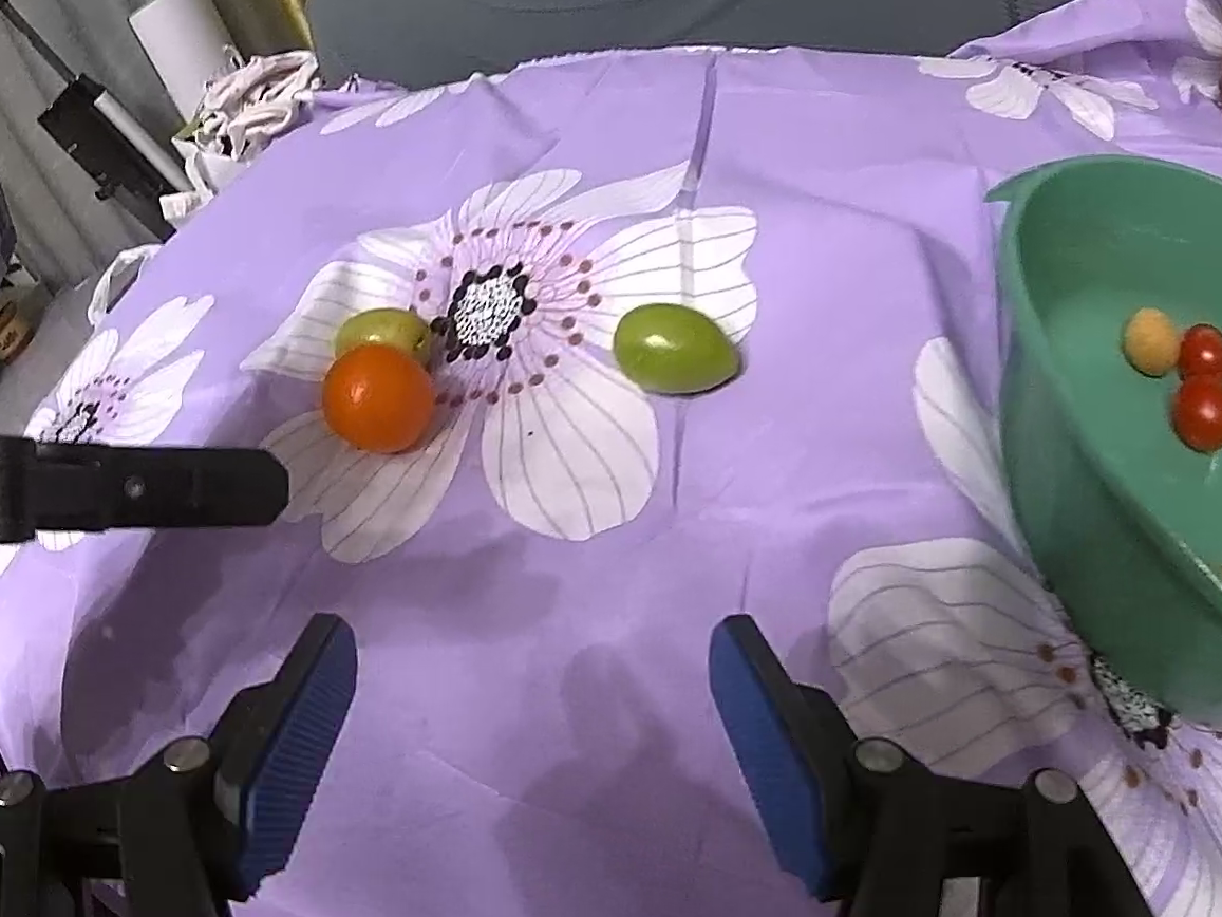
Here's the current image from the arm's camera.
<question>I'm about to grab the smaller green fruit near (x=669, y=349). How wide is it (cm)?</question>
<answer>About 4.5 cm, judging by the image.</answer>
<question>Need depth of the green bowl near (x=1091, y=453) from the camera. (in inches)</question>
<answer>Maybe 3.9 in.</answer>
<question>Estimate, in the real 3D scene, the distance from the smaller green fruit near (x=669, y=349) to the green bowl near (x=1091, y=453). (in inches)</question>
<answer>The distance is about 5.9 in.</answer>
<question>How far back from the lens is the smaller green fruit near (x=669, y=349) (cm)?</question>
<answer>It's 22.4 cm away.</answer>
